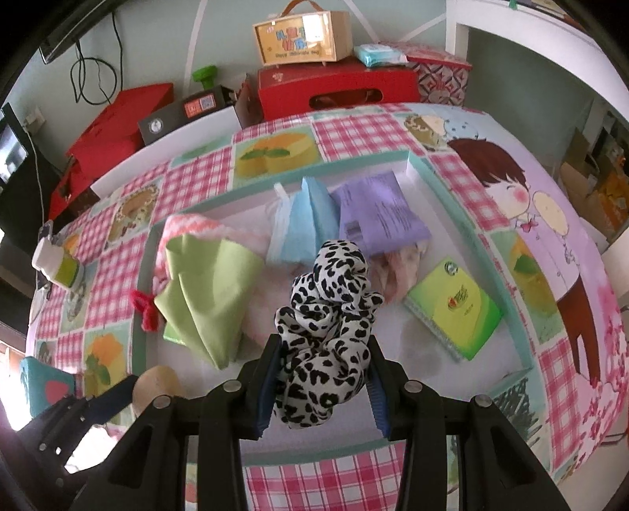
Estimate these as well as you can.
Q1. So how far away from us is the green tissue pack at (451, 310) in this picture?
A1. 0.135 m

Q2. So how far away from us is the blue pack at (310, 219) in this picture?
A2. 0.166 m

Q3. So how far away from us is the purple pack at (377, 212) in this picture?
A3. 0.156 m

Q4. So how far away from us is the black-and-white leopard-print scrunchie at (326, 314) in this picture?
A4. 0.107 m

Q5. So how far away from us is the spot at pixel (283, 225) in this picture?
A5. 0.182 m

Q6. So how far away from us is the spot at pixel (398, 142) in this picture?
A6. 0.258 m

